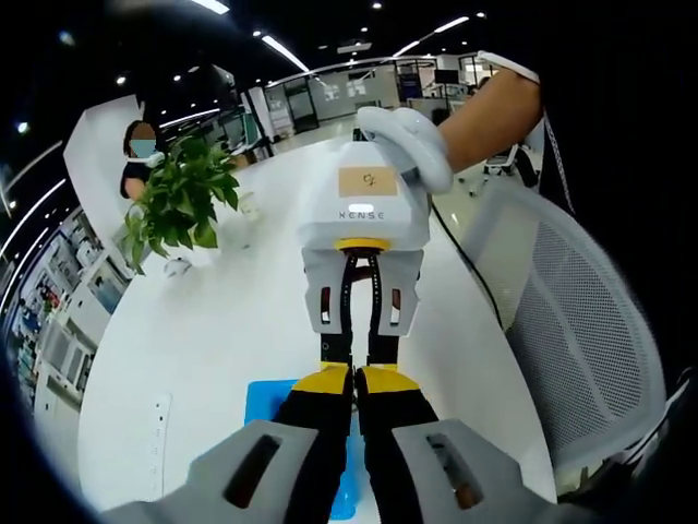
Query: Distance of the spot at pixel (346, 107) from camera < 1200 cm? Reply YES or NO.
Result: YES
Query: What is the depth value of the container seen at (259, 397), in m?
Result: 0.234 m
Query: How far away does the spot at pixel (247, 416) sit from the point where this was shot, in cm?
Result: 20.2 cm
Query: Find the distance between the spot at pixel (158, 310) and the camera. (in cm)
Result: 46.3 cm
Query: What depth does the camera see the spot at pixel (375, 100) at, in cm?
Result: 461.4 cm
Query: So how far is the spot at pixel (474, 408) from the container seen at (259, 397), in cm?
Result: 26.3 cm
